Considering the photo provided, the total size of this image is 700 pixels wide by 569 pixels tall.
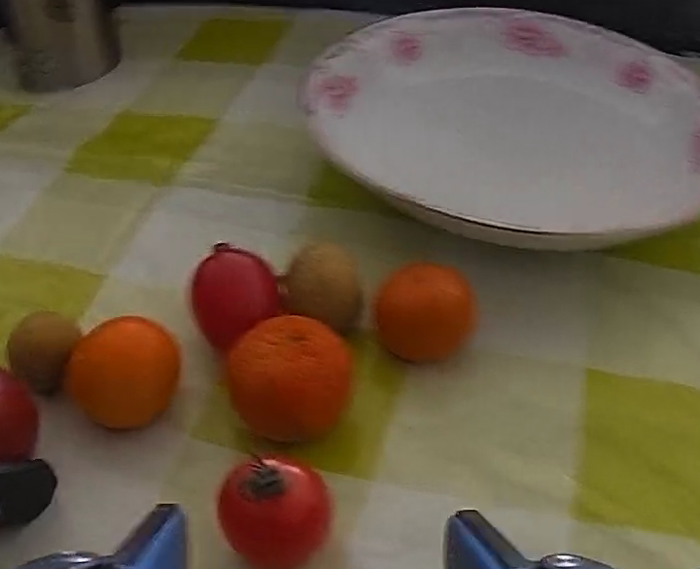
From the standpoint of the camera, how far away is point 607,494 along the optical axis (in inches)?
7.44

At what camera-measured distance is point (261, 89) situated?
0.35 m

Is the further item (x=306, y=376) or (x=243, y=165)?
(x=243, y=165)

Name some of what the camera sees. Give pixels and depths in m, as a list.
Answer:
- small stemmed tomato [274,514]: 0.160 m

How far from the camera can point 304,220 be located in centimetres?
27.8

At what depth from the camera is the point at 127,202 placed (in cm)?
28.7

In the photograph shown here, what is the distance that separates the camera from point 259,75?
1.204 ft

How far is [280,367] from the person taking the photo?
19.2 cm

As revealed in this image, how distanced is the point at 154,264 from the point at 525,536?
16.1 centimetres

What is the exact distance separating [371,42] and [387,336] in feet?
0.55

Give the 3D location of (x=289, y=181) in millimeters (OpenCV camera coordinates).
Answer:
(-25, -43, 296)

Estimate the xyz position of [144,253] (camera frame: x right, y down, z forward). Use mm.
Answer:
(-77, -12, 264)

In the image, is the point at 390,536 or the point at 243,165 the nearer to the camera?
the point at 390,536

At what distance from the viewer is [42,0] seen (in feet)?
1.09

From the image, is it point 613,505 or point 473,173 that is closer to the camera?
point 613,505

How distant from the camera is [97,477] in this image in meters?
0.19

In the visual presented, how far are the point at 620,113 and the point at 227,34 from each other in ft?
0.74

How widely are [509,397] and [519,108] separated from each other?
162 mm
